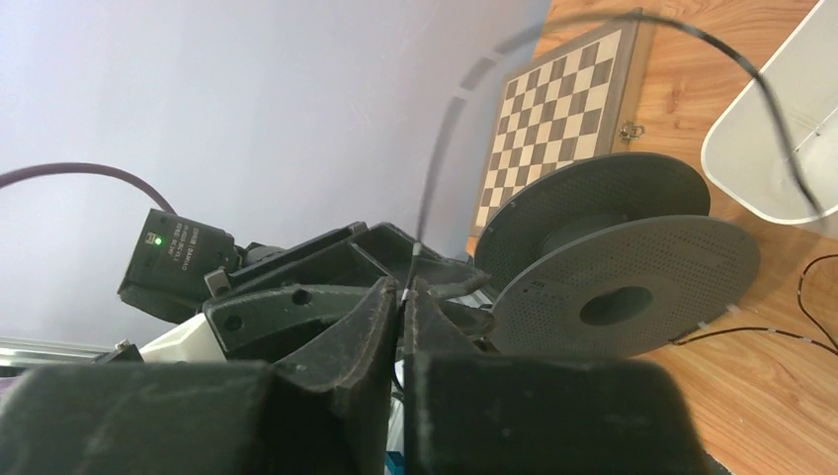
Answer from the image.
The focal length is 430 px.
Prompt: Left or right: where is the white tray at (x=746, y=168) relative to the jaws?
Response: In the photo, the white tray at (x=746, y=168) is found to the right of the gripper.

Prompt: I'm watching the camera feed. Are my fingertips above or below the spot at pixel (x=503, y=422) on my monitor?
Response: In the picture, the fingertips are above the spot at pixel (x=503, y=422).

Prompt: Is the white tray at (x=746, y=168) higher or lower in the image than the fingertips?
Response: In the image, the white tray at (x=746, y=168) appears higher than the fingertips.

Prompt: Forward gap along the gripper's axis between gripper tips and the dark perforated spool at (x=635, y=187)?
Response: The remaining forward travel before the fingers are even with the dark perforated spool at (x=635, y=187) is 14.9 centimetres.

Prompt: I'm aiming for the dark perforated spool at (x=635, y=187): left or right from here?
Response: The side of the gripper that the dark perforated spool at (x=635, y=187) is on is the right.

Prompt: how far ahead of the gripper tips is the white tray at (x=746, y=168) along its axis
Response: In the gripper's forward direction, the gap from the tips to the white tray at (x=746, y=168) measures 15.9 centimetres.

